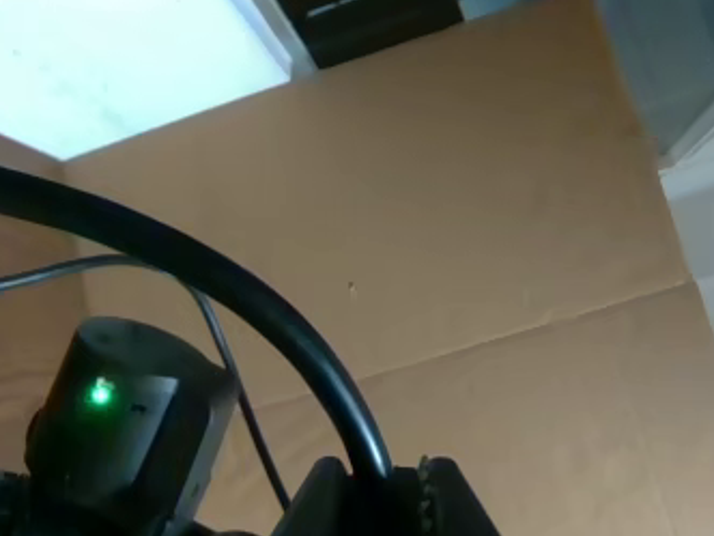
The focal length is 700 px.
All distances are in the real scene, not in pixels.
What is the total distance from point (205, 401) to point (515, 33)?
753mm

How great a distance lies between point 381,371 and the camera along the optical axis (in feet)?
2.92

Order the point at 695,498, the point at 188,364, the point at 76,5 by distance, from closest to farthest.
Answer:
1. the point at 188,364
2. the point at 76,5
3. the point at 695,498

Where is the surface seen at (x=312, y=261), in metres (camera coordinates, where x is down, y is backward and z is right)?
(-0.009, -0.920, -0.056)

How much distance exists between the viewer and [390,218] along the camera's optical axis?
0.90 meters

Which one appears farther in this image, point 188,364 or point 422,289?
point 422,289

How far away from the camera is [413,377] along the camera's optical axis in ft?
2.90

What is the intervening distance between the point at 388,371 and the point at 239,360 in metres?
0.20

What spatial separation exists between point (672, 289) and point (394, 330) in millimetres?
343

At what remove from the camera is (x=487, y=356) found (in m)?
0.87

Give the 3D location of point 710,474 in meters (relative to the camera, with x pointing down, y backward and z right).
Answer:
(0.242, -0.802, 0.414)

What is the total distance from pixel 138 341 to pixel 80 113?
67.5 centimetres

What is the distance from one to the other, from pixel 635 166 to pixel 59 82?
2.260 ft

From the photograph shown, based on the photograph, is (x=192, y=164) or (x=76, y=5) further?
(x=192, y=164)

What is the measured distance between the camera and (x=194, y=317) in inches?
37.20

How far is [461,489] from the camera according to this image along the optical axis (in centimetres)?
8.2

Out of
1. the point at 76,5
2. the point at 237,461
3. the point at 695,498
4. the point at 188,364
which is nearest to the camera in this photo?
the point at 188,364

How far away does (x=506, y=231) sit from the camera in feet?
2.87

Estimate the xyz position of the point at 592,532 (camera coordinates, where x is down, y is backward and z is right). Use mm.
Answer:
(313, -822, 279)

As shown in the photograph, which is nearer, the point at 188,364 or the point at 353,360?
the point at 188,364

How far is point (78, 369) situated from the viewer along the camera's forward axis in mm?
275

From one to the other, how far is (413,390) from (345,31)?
0.48 metres

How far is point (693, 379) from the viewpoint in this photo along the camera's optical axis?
32.13 inches
